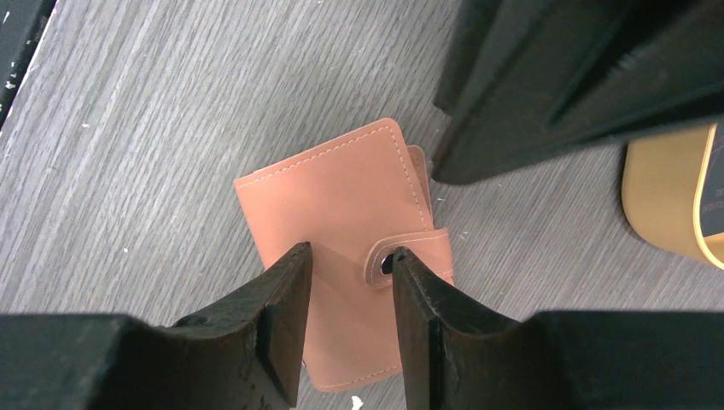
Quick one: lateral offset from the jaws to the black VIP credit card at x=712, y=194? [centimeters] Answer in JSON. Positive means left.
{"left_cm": -19.5}
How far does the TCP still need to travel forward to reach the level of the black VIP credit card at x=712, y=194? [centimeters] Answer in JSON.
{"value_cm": 5.1}
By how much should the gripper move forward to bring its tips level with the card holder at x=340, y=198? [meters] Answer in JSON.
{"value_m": 0.013}
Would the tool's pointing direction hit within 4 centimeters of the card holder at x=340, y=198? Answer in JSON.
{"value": true}
